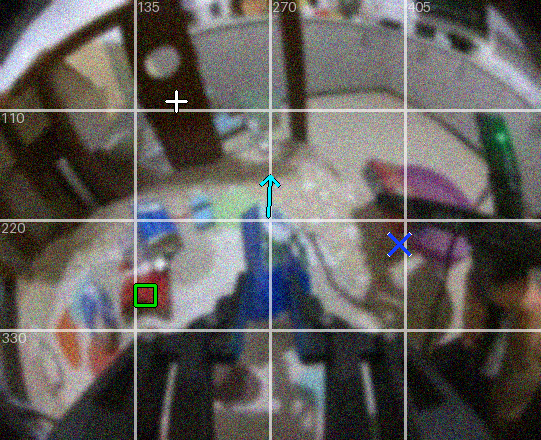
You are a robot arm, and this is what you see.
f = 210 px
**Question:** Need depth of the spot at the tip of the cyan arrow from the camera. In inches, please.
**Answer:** ~13.0 inches.

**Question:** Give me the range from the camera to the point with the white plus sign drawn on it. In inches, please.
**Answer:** ~9.5 inches.

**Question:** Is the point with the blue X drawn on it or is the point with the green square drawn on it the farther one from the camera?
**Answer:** The point with the blue X drawn on it.

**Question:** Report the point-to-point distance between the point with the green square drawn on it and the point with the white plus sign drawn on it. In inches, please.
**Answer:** ~10.2 inches.

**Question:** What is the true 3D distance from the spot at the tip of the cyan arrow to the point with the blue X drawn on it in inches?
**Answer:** ~8.6 inches.

